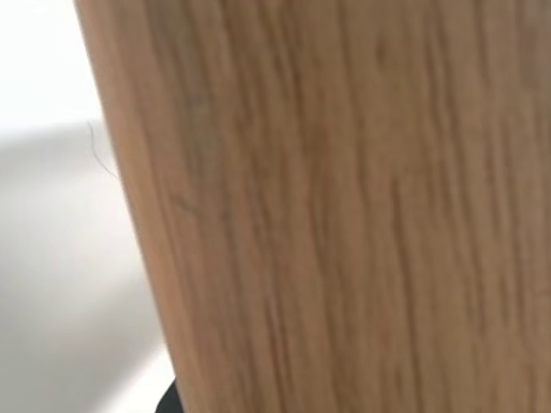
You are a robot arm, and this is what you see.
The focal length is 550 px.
The spot at (8, 262) vs the spot at (510, 165): is the first one farther from the camera?
Answer:
Yep.
Compute the depth of the spot at (445, 359) in camera coordinates.
Answer:
5.1cm.
distance camera the spot at (493, 395)
Answer:
5.2cm.
